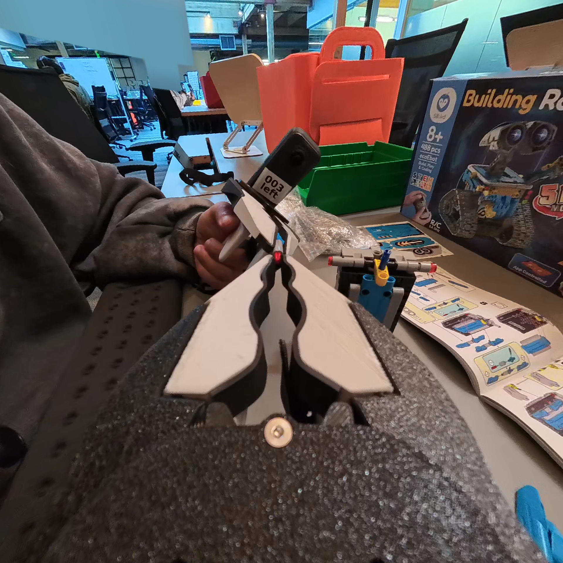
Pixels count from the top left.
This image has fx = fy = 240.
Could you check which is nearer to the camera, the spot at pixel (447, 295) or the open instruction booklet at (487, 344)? The open instruction booklet at (487, 344), by the look of it.
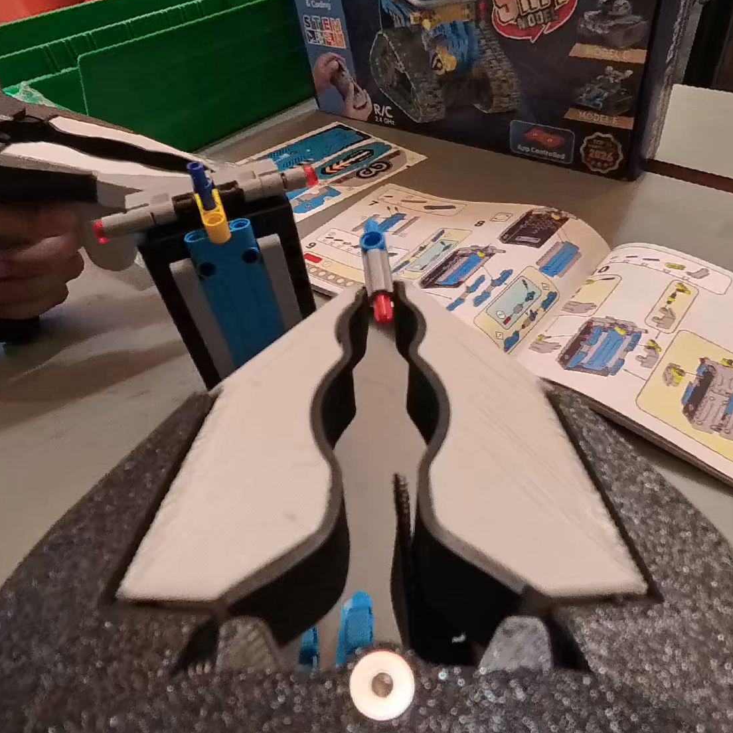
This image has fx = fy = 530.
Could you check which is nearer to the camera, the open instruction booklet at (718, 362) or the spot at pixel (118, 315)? The open instruction booklet at (718, 362), by the look of it.
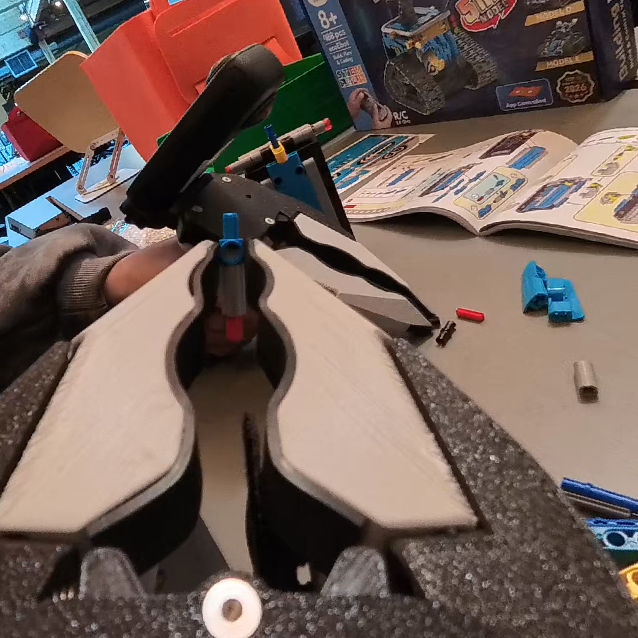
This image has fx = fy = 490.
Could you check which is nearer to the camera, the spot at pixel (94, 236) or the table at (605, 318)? The table at (605, 318), by the look of it.
